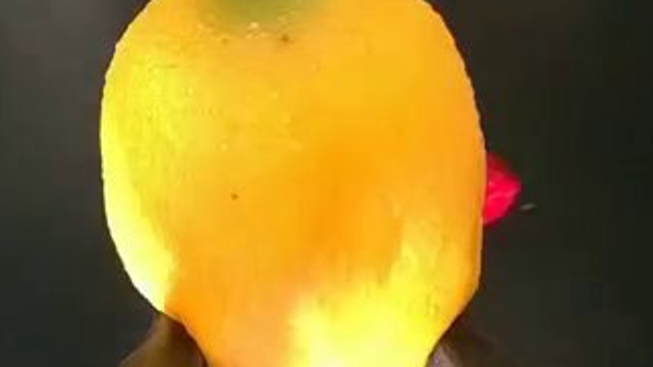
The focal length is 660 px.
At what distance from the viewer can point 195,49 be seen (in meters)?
0.087

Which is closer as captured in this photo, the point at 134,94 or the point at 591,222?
the point at 134,94

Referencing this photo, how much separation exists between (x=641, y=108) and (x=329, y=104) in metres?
0.254

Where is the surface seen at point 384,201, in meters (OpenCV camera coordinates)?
(0.007, 0.002, 0.084)

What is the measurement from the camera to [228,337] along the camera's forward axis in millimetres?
89

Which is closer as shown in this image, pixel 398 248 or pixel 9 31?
pixel 398 248

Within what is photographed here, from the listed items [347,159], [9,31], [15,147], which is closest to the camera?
[347,159]

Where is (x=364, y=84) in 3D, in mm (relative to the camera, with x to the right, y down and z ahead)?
(4, -12, 85)

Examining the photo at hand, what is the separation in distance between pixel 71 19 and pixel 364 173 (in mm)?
231

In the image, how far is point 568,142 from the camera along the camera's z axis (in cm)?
28.5

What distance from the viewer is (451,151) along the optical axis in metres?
0.091

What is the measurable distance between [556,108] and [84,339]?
0.213 metres

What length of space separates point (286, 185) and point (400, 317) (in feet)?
0.079

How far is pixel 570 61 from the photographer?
0.303 meters

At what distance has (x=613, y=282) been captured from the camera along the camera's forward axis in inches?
10.30

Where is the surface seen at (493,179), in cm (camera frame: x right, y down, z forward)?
(6.0, -0.1, 24.9)

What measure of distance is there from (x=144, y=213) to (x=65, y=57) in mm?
203

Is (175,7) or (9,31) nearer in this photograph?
(175,7)

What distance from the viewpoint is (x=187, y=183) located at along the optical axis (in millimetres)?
84

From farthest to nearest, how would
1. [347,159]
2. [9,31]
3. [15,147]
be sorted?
[9,31], [15,147], [347,159]

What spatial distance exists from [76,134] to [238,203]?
0.191 metres

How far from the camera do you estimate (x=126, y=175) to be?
0.091 meters

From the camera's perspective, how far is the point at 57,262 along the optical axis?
0.229 meters
